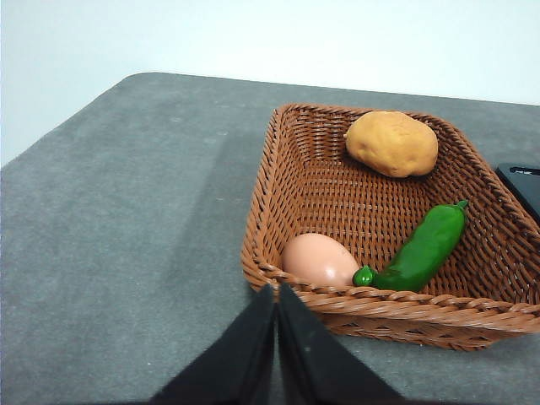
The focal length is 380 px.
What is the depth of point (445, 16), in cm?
65.1
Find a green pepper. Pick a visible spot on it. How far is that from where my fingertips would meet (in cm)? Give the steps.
Where the fingertips would meet: at (279, 295), depth ≈ 12.3 cm
Green pepper: at (434, 240), depth ≈ 28.7 cm
Forward = object depth - fingertip depth = 28.7 - 12.3 = 16.4 cm
Right of the fingertips ≈ 11.7 cm
Down from the fingertips ≈ -0.2 cm
Straight-line distance = √(forward² + right² + down²) = √(16.4² + 11.7² + (-0.2)²) = 20.1 cm
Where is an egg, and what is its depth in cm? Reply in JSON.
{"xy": [315, 257], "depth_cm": 25.5}
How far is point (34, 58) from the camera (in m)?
0.69
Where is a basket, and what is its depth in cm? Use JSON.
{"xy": [481, 299], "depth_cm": 20.2}
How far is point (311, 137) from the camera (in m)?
0.44
